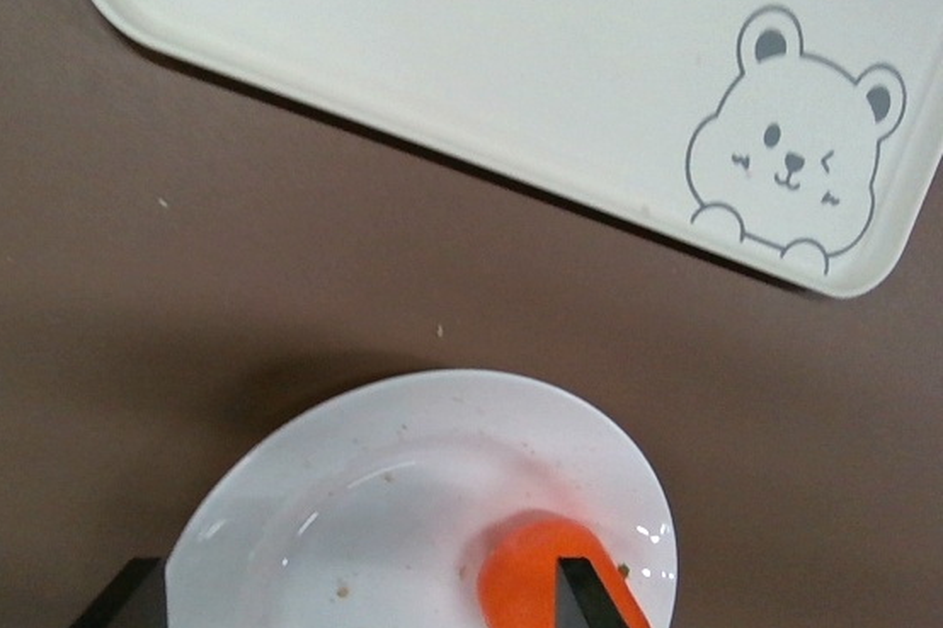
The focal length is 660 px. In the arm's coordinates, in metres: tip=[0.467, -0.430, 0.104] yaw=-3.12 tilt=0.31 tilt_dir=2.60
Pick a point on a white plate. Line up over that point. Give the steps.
White plate: at (324, 565)
Going straight down, the gripper lands at: (313, 432)
Offset right in the image ≈ 0.003 m
Offset up in the image ≈ -0.067 m
Image right, in the arm's axes = (cos(yaw), sin(yaw)) = (cos(-3.12), sin(-3.12)) = (-1.000, -0.022)
Image up, in the arm's axes = (-sin(yaw), cos(yaw)) = (0.022, -1.000)
Move = offset right × image right + offset up × image up = 0.003 × (-1.000, -0.022) + (-0.067) × (0.022, -1.000) = (-0.004, 0.067) m
New position = tip + move = (0.467, -0.430) + (-0.004, 0.067) = (0.463, -0.363) m
Length of the move = √((-0.004)² + 0.067²) = 0.067 m
Lined up before the move (within 0.02 m)? 0.067 ≥ 0.02, so no
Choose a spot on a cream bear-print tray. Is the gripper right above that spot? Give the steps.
Cream bear-print tray: at (717, 77)
Going straight down, the gripper lands at: (313, 432)
Offset right in the image ≈ 0.189 m
Offset up in the image ≈ 0.130 m
Image right, in the arm's axes = (cos(yaw), sin(yaw)) = (cos(-3.12), sin(-3.12)) = (-1.000, -0.022)
Image up, in the arm's axes = (-sin(yaw), cos(yaw)) = (0.022, -1.000)
Move = offset right × image right + offset up × image up = 0.189 × (-1.000, -0.022) + 0.130 × (0.022, -1.000) = (-0.186, -0.134) m
New position = tip + move = (0.467, -0.430) + (-0.186, -0.134) = (0.281, -0.564) m
Length of the move = √((-0.186)² + (-0.134)²) = 0.229 m
Lined up (within 0.02 m)? 0.229 ≥ 0.02, so no
